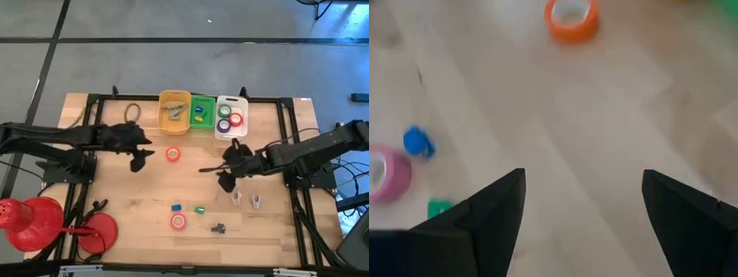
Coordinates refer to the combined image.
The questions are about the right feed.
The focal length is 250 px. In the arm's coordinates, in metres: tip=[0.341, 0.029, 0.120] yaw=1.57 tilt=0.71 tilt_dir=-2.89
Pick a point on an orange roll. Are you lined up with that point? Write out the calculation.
Orange roll: pixel (571, 19)
Where the gripper would land if lowered straight down: (605, 202)
Gap right in the image ≈ -0.027 m
Gap up in the image ≈ 0.207 m
Image right, in the arm's axes = (cos(yaw), sin(yaw)) = (cos(1.57), sin(1.57)) = (0.001, 1.000)
Image up, in the arm's axes = (-sin(yaw), cos(yaw)) = (-1.000, 0.001)
Move = gap right × image right + gap up × image up = -0.027 × (0.001, 1.000) + 0.207 × (-1.000, 0.001) = (-0.207, -0.027) m
New position = tip + move = (0.341, 0.029) + (-0.207, -0.027) = (0.134, 0.002) m
Distance to move = √((-0.207)² + (-0.027)²) = 0.209 m
Lined up (within 0.02 m)? 0.209 ≥ 0.02, so no
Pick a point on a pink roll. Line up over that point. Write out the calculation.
Pink roll: pixel (376, 174)
Where the gripper would land if lowered straight down: (605, 202)
Gap right in the image ≈ -0.251 m
Gap up in the image ≈ 0.031 m
Image right, in the arm's axes = (cos(yaw), sin(yaw)) = (cos(1.57), sin(1.57)) = (0.001, 1.000)
Image up, in the arm's axes = (-sin(yaw), cos(yaw)) = (-1.000, 0.001)
Move = gap right × image right + gap up × image up = -0.251 × (0.001, 1.000) + 0.031 × (-1.000, 0.001) = (-0.031, -0.251) m
New position = tip + move = (0.341, 0.029) + (-0.031, -0.251) = (0.310, -0.222) m
Distance to move = √((-0.031)² + (-0.251)²) = 0.253 m
Lined up before the move (within 0.02 m)? 0.253 ≥ 0.02, so no
